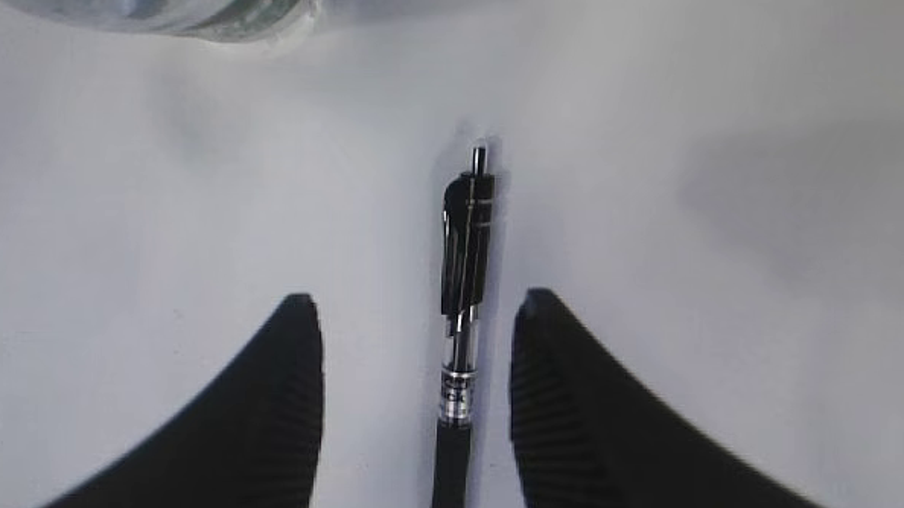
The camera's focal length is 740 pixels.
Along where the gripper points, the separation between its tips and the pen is 11 cm.
